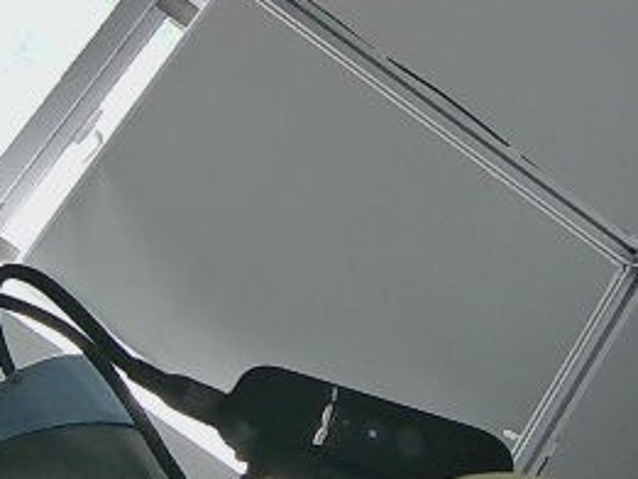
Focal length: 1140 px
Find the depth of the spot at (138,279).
~249.9 cm

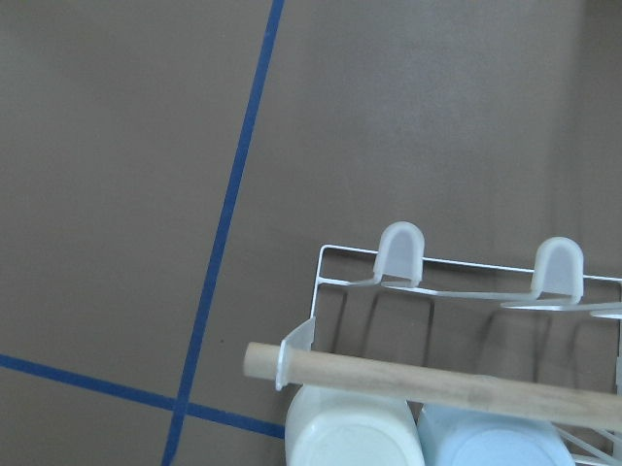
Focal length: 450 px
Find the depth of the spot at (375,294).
~34.6 cm

